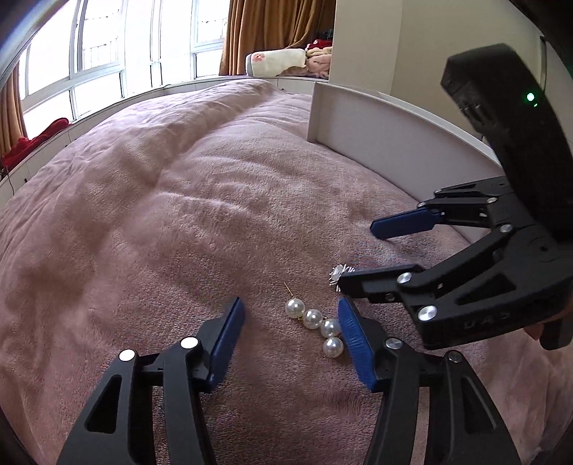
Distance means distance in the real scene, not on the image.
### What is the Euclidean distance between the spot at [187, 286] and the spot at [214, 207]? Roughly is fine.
7 cm

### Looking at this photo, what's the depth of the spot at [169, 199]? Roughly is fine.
17 cm

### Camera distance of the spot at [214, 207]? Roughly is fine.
16 cm

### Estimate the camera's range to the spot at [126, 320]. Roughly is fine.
9 cm

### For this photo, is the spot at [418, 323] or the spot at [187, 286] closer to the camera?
the spot at [418, 323]

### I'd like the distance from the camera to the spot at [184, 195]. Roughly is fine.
17 cm

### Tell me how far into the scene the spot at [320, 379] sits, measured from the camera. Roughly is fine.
10 cm

